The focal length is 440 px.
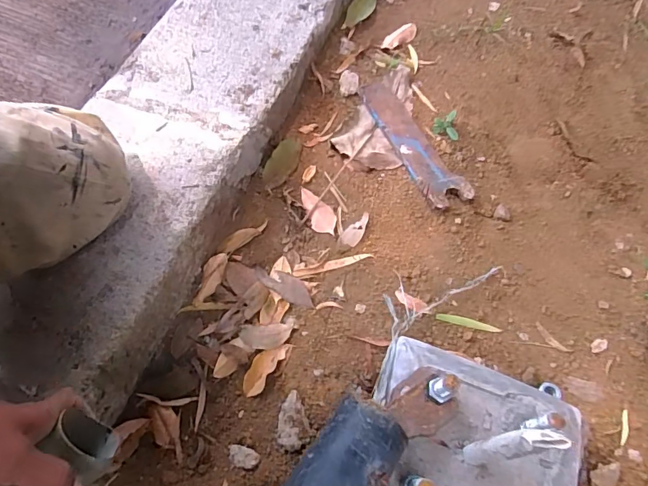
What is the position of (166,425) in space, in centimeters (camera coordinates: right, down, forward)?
(-19.2, 22.3, 52.7)

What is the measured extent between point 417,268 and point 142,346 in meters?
0.37

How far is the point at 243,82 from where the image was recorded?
64.1 cm

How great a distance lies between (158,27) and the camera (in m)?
0.72

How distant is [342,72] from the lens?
73.8cm

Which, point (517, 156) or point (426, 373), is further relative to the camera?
point (517, 156)

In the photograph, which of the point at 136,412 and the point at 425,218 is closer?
the point at 136,412

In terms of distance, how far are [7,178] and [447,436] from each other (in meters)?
0.50

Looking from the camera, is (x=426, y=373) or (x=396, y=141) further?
(x=396, y=141)

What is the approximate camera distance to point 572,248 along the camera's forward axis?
2.171 ft

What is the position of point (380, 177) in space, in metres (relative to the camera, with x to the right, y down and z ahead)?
(0.083, -0.098, 0.679)

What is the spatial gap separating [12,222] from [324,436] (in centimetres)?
35.8

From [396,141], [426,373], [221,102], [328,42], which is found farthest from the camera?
[328,42]

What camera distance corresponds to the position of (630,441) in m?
0.57

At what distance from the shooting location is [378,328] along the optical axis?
1.935 ft

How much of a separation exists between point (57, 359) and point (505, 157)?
2.177 feet

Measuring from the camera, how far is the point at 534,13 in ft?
2.70

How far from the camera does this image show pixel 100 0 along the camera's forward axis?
81.9cm

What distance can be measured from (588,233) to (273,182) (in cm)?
45.7

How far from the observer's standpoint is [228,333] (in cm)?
58.2

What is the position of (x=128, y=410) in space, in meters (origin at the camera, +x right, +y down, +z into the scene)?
(-0.237, 0.202, 0.517)

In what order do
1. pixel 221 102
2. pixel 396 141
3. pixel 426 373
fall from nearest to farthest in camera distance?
1. pixel 426 373
2. pixel 221 102
3. pixel 396 141

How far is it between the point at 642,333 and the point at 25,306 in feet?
2.52
